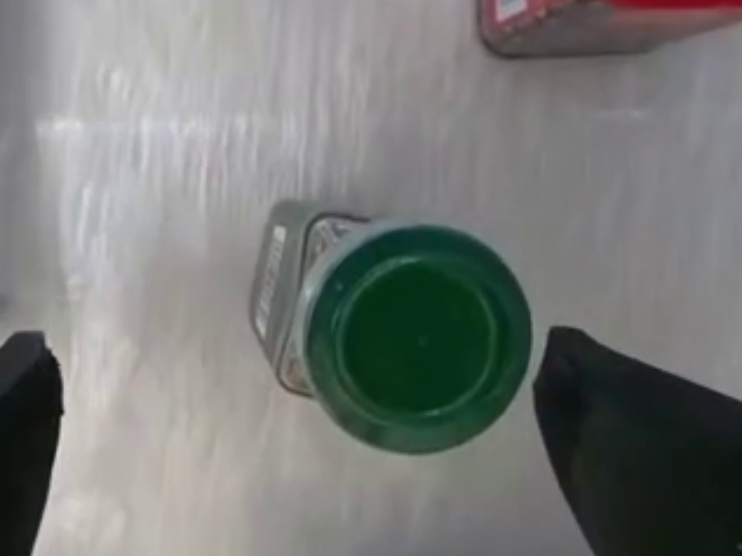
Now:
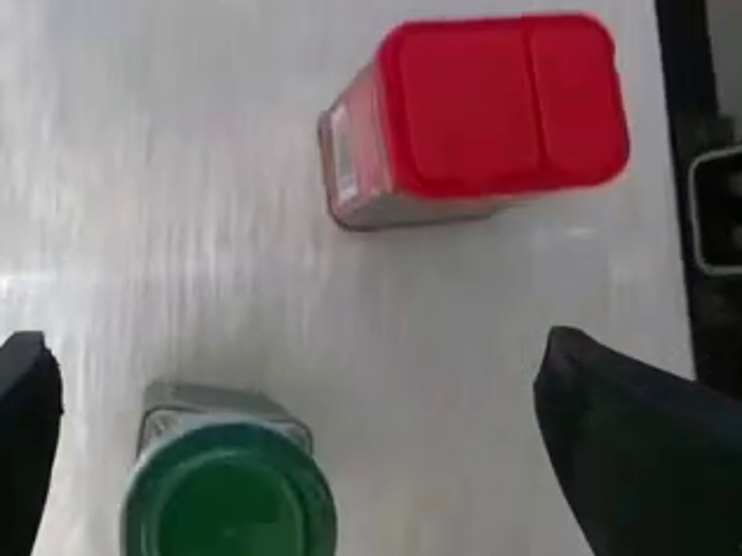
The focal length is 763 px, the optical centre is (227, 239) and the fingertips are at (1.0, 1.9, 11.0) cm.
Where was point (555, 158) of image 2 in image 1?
out of view
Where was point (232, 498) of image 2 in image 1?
[422, 307]
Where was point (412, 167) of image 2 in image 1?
out of view
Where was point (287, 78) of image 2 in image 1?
out of view
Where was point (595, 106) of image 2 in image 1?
out of view
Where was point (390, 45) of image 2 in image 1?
out of view
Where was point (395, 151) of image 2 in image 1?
out of view
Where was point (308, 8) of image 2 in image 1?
out of view
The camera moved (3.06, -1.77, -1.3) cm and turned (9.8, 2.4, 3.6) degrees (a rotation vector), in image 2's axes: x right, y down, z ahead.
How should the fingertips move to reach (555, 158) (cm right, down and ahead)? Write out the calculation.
Same point in image 1: out of view, so can't triangulate
Estimated depth ~ 19.0 cm
Right of the camera = (x - centre x) * depth / focal length = (555 - 227) * 19.0 / 763 = 8.2 cm
Down from the camera = (y - centre y) * depth / focal length = (158 - 239) * 19.0 / 763 = -2.0 cm
Offset = (right, down, depth) - fingertips = (8.2, -2.0, 19.0) - (1.0, 1.9, 11.0) = (7.2, -3.9, 8.0) cm
Would closing now pinch that exact spot? no
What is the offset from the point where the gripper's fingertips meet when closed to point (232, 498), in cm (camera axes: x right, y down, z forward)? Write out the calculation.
Same point in image 1: (422, 307)
Lens distortion: small
Without the rotation = (422, 307) rotated by (-9.8, -2.4, -3.6) degrees = (401, 429)
Shift in x = 401 - 232 = 169 px
Pixels from centre = 401 - 227 = 174 px
Depth = (focal length * move right - pixels from centre * move ahead) / shift = (763 * 3.06 - 174 * (-1.3)) / 169 = (2334.78 - (-226.2)) / 169 = 2560.98 / 169 = 15.2 cm
Right of the camera = (x - centre x) * depth / focal length = (232 - 227) * 15.2 / 763 = 0.1 cm
Down from the camera = (y - centre y) * depth / focal length = (498 - 239) * 15.2 / 763 = 5.2 cm
Offset = (right, down, depth) - fingertips = (0.1, 5.2, 15.2) - (1.0, 1.9, 11.0) = (-0.9, 3.3, 4.2) cm
Would closing now pinch that exact spot? no
